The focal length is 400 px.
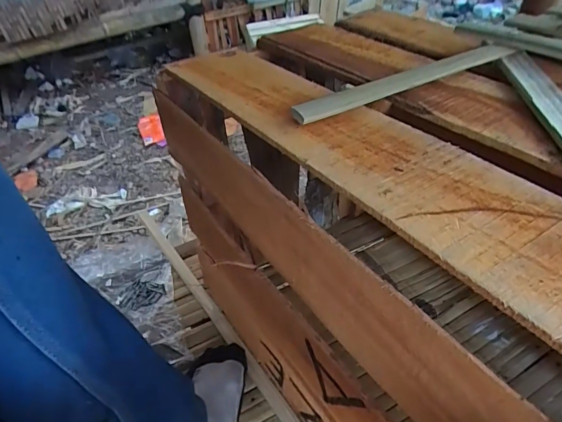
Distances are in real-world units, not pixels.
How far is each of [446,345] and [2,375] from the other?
0.316 metres

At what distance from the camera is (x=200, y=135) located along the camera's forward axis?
1.160ft

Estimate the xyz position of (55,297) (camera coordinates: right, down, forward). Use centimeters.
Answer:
(-18.5, 7.1, 32.5)

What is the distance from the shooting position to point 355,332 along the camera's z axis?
258 mm

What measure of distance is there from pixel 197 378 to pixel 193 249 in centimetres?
26.3

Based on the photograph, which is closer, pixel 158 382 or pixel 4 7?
pixel 158 382

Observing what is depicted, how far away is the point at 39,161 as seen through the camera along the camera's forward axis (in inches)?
88.13

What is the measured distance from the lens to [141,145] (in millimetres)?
2358

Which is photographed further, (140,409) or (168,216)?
(168,216)

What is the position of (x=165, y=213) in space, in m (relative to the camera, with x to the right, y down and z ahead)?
(-0.542, 0.011, 1.856)

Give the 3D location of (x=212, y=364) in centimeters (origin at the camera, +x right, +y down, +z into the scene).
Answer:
(-8.9, 19.8, 51.1)

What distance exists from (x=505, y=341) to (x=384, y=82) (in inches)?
16.64

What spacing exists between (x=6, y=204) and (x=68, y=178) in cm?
204.5

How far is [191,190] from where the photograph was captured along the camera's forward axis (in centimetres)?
47.7

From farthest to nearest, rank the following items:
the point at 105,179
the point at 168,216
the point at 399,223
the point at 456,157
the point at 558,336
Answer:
the point at 105,179, the point at 168,216, the point at 456,157, the point at 399,223, the point at 558,336

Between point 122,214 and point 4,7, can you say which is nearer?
point 122,214

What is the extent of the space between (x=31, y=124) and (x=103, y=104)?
0.446m

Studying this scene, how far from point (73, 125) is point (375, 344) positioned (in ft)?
8.699

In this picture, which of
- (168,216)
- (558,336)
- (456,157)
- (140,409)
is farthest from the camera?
(168,216)

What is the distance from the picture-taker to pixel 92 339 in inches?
13.28

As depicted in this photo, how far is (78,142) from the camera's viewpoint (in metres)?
2.357

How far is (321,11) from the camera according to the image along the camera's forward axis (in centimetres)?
261.1

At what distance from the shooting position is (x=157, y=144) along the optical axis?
2349 mm
